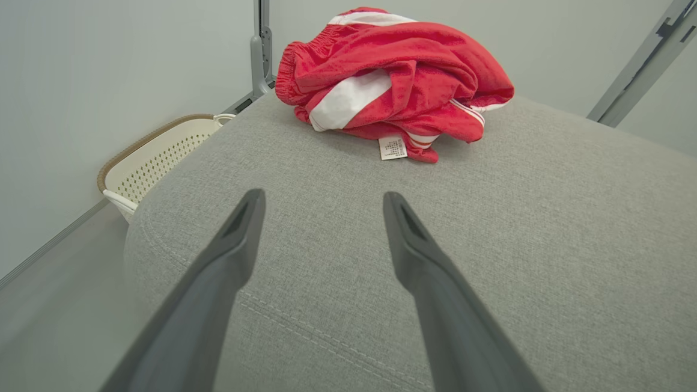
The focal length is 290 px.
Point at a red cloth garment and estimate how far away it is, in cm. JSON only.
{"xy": [391, 76], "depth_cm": 26.5}
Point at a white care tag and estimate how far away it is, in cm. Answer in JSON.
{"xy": [391, 143], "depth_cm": 30.9}
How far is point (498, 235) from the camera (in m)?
0.248
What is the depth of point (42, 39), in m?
0.376
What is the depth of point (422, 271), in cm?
7.4
